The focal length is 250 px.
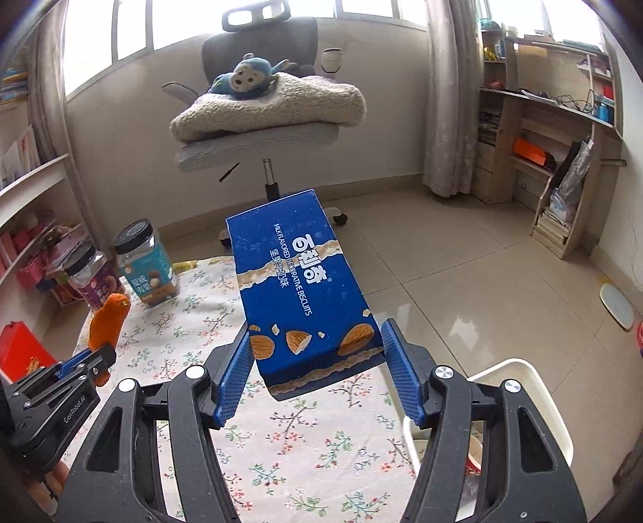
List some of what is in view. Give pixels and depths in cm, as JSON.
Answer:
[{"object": "biscuit box", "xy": [297, 289], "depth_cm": 11.1}]

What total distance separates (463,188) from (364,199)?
61.3cm

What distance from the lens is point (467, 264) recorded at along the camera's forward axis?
0.846 meters

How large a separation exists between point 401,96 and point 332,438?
60.05 inches

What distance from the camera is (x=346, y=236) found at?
106.7 centimetres

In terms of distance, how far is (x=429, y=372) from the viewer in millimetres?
75

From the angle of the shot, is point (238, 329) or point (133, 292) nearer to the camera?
point (238, 329)

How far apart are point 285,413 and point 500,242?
1146 mm

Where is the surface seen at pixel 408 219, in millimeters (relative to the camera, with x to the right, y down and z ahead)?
(422, -214, 1144)

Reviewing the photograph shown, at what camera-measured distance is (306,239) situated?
0.405 ft

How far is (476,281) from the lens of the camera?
30.22 inches

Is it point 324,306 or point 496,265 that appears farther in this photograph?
point 496,265

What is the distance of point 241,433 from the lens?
0.786ft

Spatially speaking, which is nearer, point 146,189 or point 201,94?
point 201,94

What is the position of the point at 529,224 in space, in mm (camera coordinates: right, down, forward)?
(1191, -220, 1041)

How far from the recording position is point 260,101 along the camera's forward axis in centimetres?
53.0

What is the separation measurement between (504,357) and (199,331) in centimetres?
74.9

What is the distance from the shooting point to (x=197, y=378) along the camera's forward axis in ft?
0.223
